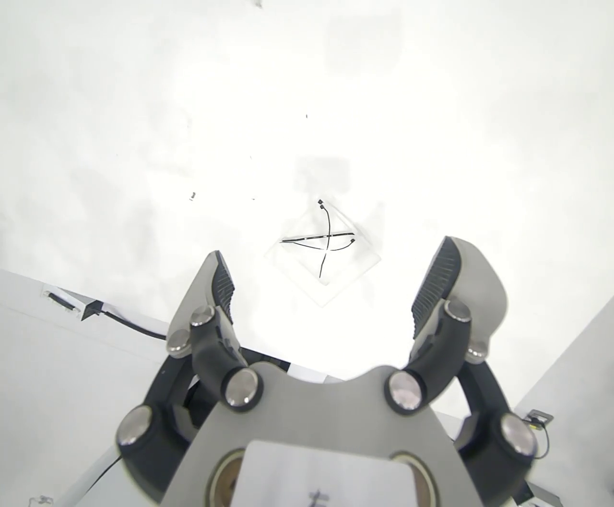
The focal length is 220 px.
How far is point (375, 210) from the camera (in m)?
0.246
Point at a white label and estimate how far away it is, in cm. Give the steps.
Location: (278, 474)
Endpoints: (239, 473), (412, 473)
Size in the image = 412 - 239 = 173 px
Real size ≈ 3.5 cm
Distance = focal length · real size / size in the image = 220 · 3.5 / 173 = 4.5 cm
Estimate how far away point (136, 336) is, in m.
1.267
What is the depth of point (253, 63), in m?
0.213
